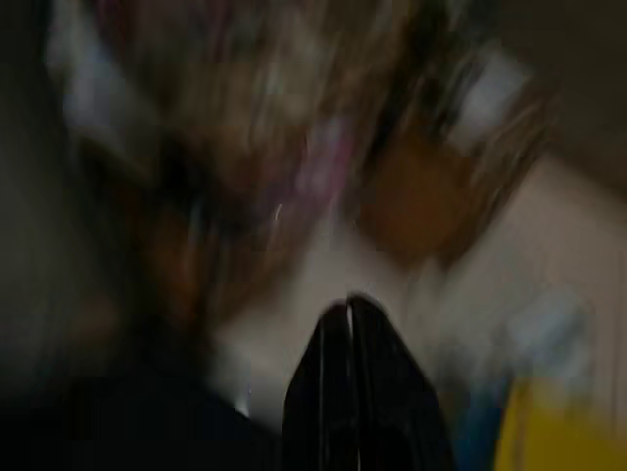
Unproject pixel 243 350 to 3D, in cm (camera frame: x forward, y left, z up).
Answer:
(80.7, 14.1, -24.4)

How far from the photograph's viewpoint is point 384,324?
0.089 metres

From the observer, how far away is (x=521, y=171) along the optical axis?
951mm

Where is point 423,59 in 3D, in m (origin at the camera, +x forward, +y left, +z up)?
(0.846, -0.242, 0.374)

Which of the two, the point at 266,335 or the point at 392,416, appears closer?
the point at 392,416

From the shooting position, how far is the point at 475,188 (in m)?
0.803

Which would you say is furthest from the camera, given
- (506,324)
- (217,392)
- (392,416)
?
(506,324)

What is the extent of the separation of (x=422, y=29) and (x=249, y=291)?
66.7 cm

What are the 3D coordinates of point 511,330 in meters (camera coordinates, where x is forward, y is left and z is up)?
(0.937, -0.481, -0.236)

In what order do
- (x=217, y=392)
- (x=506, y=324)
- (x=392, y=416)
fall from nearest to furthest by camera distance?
(x=392, y=416), (x=217, y=392), (x=506, y=324)

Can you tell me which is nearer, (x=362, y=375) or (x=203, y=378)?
(x=362, y=375)

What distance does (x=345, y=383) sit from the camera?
0.245 ft

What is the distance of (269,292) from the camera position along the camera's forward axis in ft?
2.835

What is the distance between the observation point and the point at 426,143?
2.711 feet

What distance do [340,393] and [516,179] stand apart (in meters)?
1.018

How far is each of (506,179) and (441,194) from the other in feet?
0.462

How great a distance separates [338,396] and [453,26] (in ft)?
3.297

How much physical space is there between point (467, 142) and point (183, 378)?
0.747 m

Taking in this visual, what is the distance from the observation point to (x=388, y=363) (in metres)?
0.078

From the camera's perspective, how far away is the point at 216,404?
760 mm

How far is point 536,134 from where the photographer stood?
0.897 meters

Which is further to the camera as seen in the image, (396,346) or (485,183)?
(485,183)

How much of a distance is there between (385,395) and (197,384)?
2.565 feet
